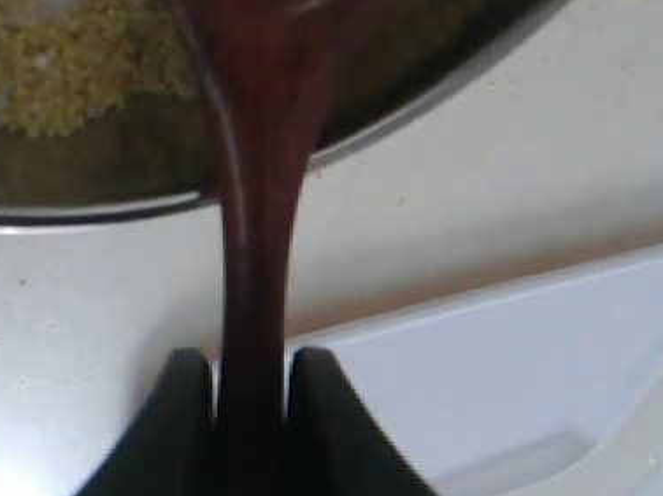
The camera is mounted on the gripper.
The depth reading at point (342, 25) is 10.5 centimeters.
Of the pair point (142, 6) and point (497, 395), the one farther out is point (497, 395).
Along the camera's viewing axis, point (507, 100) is 24.6 centimeters out.
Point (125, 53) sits 11.7 centimeters from the camera.
